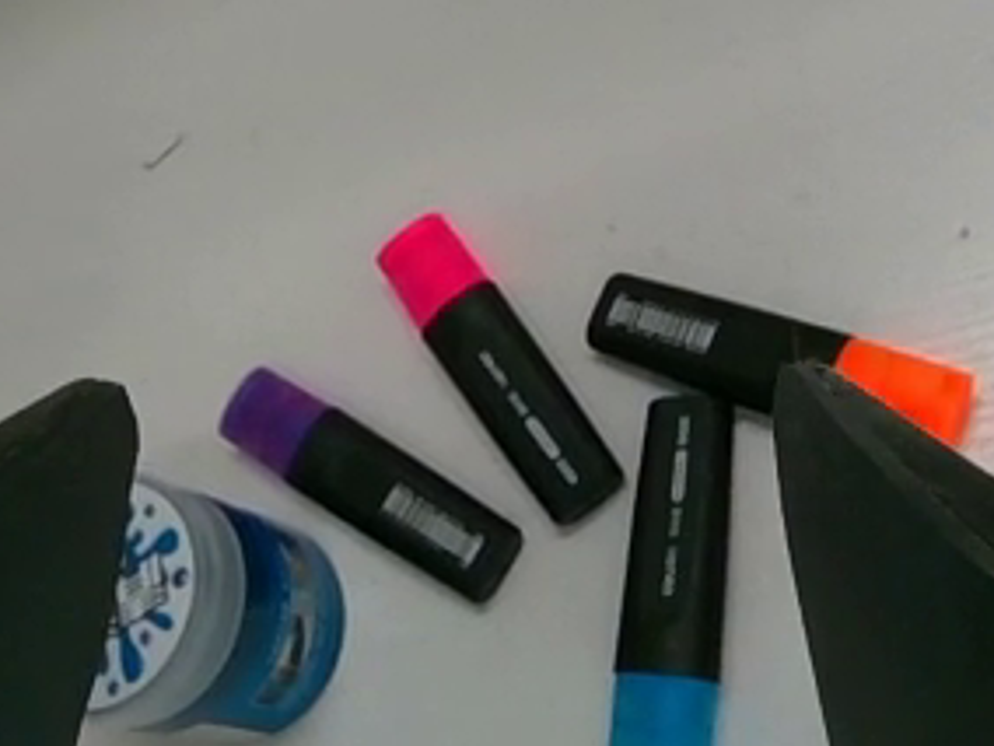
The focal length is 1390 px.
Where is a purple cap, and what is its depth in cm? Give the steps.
Position in the image: (271, 415)
Opposite edges: (247, 455), (291, 383)
Apparent size = √((291 - 247)² + (455 - 383)²) = 84 px
Real size ≈ 2.6 cm
Depth = focal length · real size / apparent size = 1390 · 2.6 / 84 = 43.0 cm
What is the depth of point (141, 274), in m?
0.488
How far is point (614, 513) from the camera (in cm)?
38.0
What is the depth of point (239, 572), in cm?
35.9
